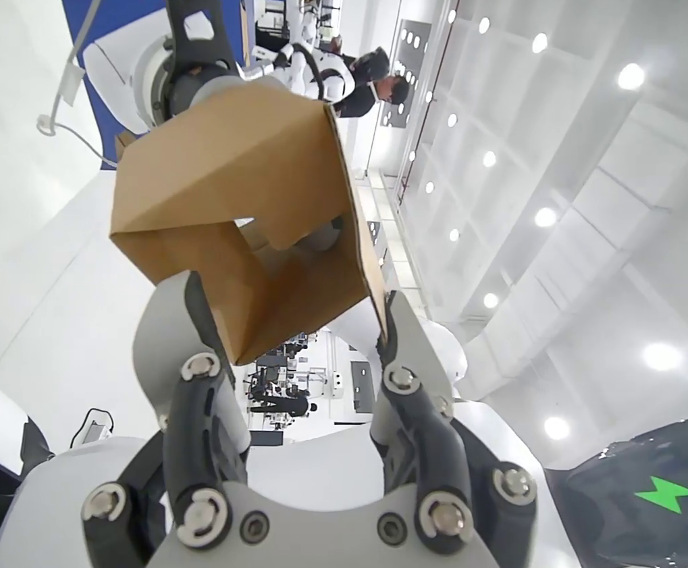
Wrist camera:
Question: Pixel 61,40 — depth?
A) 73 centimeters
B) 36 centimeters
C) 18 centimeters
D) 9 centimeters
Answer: B) 36 centimeters

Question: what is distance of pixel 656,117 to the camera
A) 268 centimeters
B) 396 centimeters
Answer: B) 396 centimeters

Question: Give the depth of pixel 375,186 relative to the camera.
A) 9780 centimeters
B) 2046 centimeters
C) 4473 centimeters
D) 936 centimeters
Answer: D) 936 centimeters

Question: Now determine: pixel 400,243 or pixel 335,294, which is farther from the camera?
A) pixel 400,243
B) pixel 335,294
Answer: A) pixel 400,243

